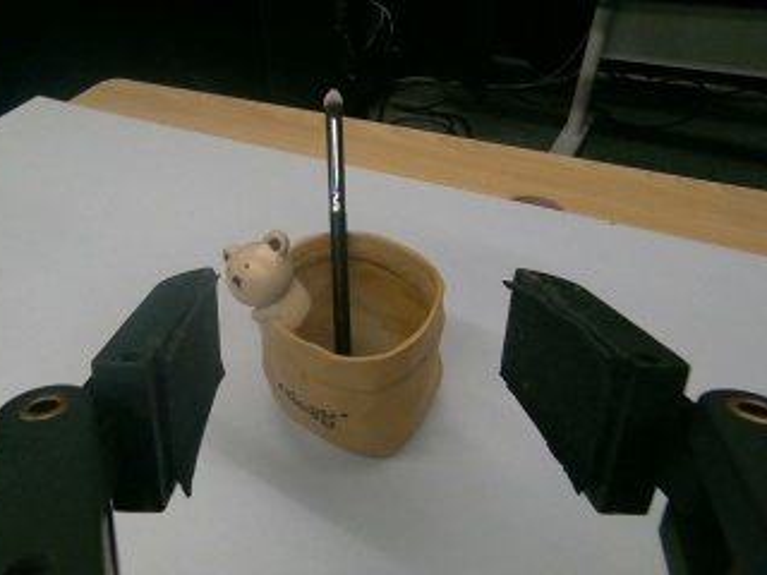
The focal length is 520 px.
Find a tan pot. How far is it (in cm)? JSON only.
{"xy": [358, 396], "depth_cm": 20.3}
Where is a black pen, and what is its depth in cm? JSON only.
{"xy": [341, 240], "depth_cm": 22.8}
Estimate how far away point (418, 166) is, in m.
0.44
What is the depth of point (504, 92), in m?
1.84
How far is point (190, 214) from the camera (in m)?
0.40
